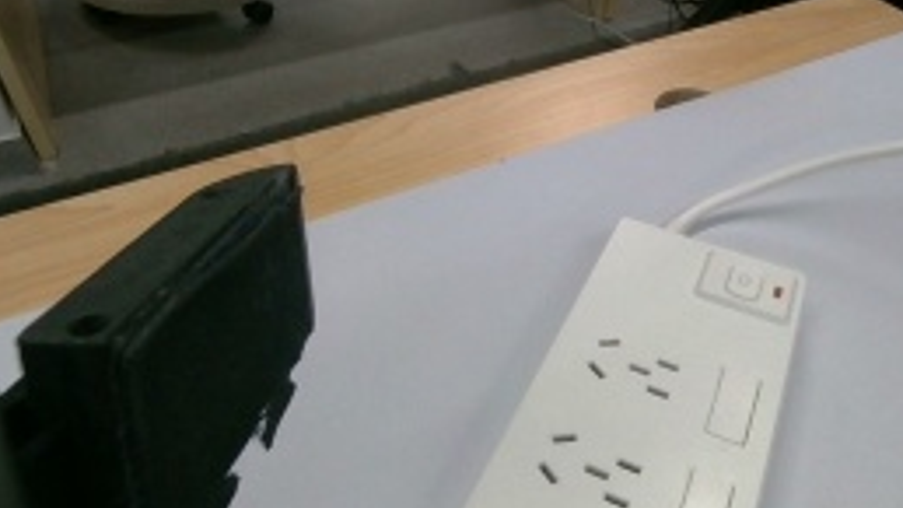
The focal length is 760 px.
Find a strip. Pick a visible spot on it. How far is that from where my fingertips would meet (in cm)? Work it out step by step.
Where the fingertips would meet: pixel (621, 201), depth ≈ 11.4 cm
Strip: pixel (638, 450), depth ≈ 25.3 cm
Ahead = object depth − fingertip depth = 25.3 − 11.4 = 13.9 cm
Right of the fingertips ≈ 1.8 cm
Down from the fingertips ≈ 9.2 cm
Straight-line distance = √(ahead² + right² + down²) = √(13.9² + 1.8² + 9.2²) = 16.8 cm
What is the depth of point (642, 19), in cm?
187.1
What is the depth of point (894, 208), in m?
0.394
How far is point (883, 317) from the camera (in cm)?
33.6
